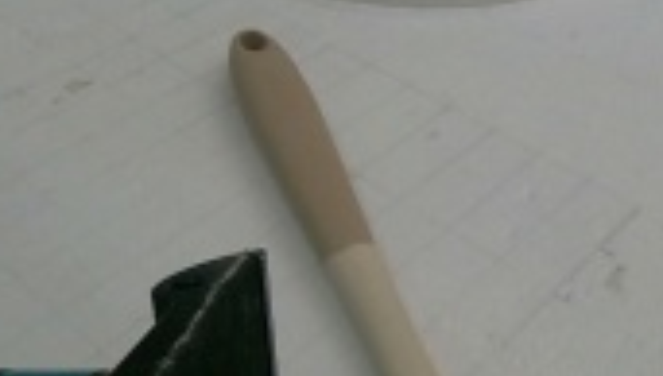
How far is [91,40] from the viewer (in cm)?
34.2

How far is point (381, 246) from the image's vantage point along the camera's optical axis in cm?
24.9

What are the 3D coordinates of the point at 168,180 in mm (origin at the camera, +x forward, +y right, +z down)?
(278, -49, -2)

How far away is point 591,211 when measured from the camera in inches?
9.97

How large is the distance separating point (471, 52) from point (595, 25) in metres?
0.056

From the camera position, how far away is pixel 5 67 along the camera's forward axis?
33.1cm

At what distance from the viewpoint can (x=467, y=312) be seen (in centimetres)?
22.7

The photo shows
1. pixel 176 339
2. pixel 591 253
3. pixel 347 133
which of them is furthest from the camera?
pixel 347 133

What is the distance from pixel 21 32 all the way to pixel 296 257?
16.4 centimetres

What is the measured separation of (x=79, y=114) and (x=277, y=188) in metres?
0.080

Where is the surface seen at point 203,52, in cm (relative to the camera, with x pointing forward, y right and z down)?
(33.3, -4.6, -5.0)

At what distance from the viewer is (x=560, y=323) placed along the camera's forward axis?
22.1 cm

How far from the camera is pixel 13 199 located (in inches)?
10.86

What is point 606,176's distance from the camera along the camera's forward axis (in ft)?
0.869

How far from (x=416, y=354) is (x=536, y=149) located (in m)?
0.095

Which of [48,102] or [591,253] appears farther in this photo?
[48,102]

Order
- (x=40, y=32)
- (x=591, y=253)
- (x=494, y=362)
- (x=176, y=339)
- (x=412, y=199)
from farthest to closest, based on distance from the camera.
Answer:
1. (x=40, y=32)
2. (x=412, y=199)
3. (x=591, y=253)
4. (x=494, y=362)
5. (x=176, y=339)

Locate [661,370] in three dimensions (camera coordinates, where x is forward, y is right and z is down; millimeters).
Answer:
(207, 86, 47)

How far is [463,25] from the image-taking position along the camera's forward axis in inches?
13.35

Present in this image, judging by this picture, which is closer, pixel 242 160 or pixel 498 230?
pixel 498 230

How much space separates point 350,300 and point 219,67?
0.413 feet

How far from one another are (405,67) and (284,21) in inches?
2.24
